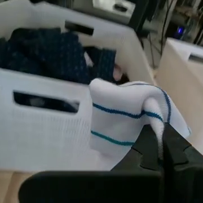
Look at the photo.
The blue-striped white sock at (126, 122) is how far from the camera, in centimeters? Its depth is about 11.5 centimeters.
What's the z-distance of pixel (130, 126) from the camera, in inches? I'd say 4.5 inches.
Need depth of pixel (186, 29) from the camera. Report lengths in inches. Approximately 178.0 inches.
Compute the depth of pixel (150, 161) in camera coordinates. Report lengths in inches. Somewhere near 2.5 inches.
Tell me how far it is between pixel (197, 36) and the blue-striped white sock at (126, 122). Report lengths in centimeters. About 529.6 centimeters.
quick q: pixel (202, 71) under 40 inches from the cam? yes
